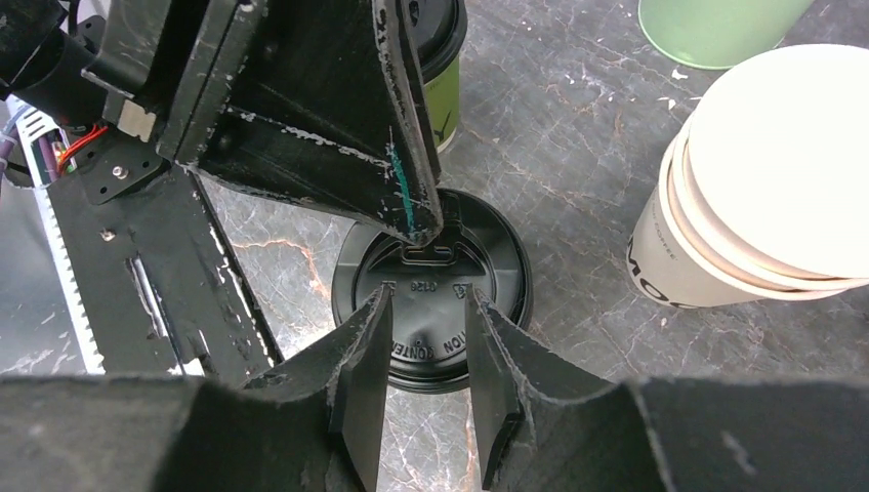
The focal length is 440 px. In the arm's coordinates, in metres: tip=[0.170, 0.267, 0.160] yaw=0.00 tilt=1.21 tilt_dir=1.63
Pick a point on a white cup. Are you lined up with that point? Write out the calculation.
White cup: at (674, 276)
Going straight down, the gripper lands at: (440, 314)
Offset right in the image ≈ 0.111 m
Offset up in the image ≈ 0.023 m
Image right, in the arm's axes = (cos(yaw), sin(yaw)) = (cos(0.00), sin(0.00)) = (1.000, 0.000)
Image up, in the arm's axes = (-sin(yaw), cos(yaw)) = (0.000, 1.000)
Move = offset right × image right + offset up × image up = 0.111 × (1.000, 0.000) + 0.023 × (0.000, 1.000) = (0.111, 0.023) m
Target = tip + move = (0.170, 0.267) + (0.111, 0.023) = (0.281, 0.290) m
Distance to move = √(0.111² + 0.023²) = 0.113 m
Lined up (within 0.02 m)? 0.113 ≥ 0.02, so no
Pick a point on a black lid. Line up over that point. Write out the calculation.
Black lid: at (474, 255)
Going straight down, the gripper lands at: (440, 314)
Offset right in the image ≈ 0.015 m
Offset up in the image ≈ 0.024 m
Image right, in the arm's axes = (cos(yaw), sin(yaw)) = (cos(0.00), sin(0.00)) = (1.000, 0.000)
Image up, in the arm's axes = (-sin(yaw), cos(yaw)) = (0.000, 1.000)
Move = offset right × image right + offset up × image up = 0.015 × (1.000, 0.000) + 0.024 × (0.000, 1.000) = (0.015, 0.024) m
Target = tip + move = (0.170, 0.267) + (0.015, 0.024) = (0.185, 0.291) m
Distance to move = √(0.015² + 0.024²) = 0.028 m
Lined up to begin with (within 0.02 m)? 0.028 ≥ 0.02, so no
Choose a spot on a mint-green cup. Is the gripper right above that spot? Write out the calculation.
Mint-green cup: at (710, 33)
Going straight down, the gripper lands at: (440, 314)
Offset right in the image ≈ 0.175 m
Offset up in the image ≈ 0.200 m
Image right, in the arm's axes = (cos(yaw), sin(yaw)) = (cos(0.00), sin(0.00)) = (1.000, 0.000)
Image up, in the arm's axes = (-sin(yaw), cos(yaw)) = (0.000, 1.000)
Move = offset right × image right + offset up × image up = 0.175 × (1.000, 0.000) + 0.200 × (0.000, 1.000) = (0.175, 0.200) m
Target = tip + move = (0.170, 0.267) + (0.175, 0.200) = (0.345, 0.467) m
Distance to move = √(0.175² + 0.200²) = 0.266 m
Lined up (within 0.02 m)? 0.266 ≥ 0.02, so no
